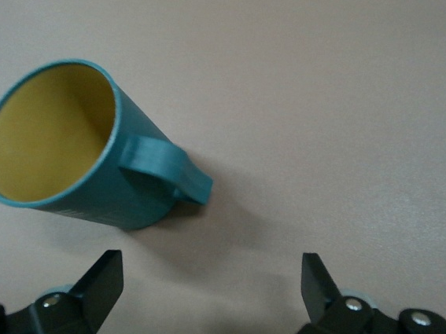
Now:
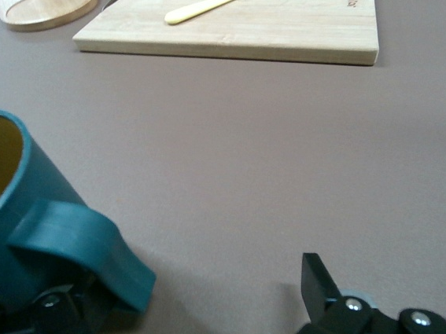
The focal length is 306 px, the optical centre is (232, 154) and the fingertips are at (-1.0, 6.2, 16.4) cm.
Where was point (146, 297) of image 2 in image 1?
[207, 195]
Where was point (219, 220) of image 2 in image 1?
[253, 117]
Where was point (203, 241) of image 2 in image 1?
[242, 135]
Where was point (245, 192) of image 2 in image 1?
[273, 92]
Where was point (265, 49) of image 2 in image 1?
out of view
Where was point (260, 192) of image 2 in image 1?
[287, 92]
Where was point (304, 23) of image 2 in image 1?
out of view
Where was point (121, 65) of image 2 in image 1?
out of view
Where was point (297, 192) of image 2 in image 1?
[318, 90]
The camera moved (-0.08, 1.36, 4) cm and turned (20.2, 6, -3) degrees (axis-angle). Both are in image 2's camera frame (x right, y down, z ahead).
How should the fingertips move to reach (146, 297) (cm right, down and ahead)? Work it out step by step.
Match in image 1: (207, 195)
Lens distortion: too large to triangulate
Depth: about 14.5 cm
Right of the camera = (x - centre x) * depth / focal length = (146 - 232) * 14.5 / 306 = -4.1 cm
Down from the camera = (y - centre y) * depth / focal length = (297 - 154) * 14.5 / 306 = 6.8 cm
From the fingertips = (right, down, depth) - fingertips = (-4.1, 6.8, 14.5) - (-1.0, 6.2, 16.4) = (-3.1, 0.6, -1.9) cm
Is that point where the fingertips would close? maybe
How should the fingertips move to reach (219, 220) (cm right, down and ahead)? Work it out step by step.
Match in image 1: (253, 117)
Lens distortion: small
Without the rotation = (253, 117) rotated by (-20.2, -6, 3) degrees = (220, 227)
Shift in y = 227 - 220 = 7 px, too small to triangulate
Depth: about 18.9 cm
Right of the camera = (x - centre x) * depth / focal length = (219 - 232) * 18.9 / 306 = -0.8 cm
Down from the camera = (y - centre y) * depth / focal length = (220 - 154) * 18.9 / 306 = 4.1 cm
From the fingertips = (right, down, depth) - fingertips = (-0.8, 4.1, 18.9) - (-1.0, 6.2, 16.4) = (0.2, -2.1, 2.5) cm
Is that point where the fingertips would close? no
